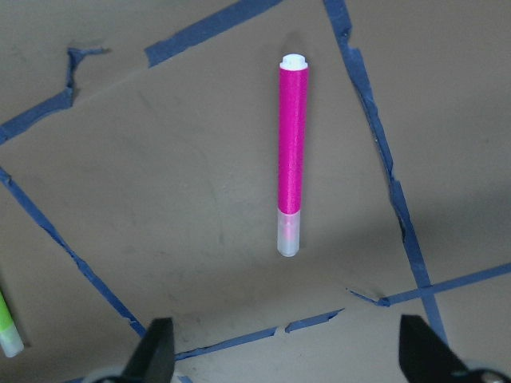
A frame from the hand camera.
Tell me the distance between the camera and the pink pen. Roughly is fine.
The estimated depth of the pink pen from the camera is 8 in.
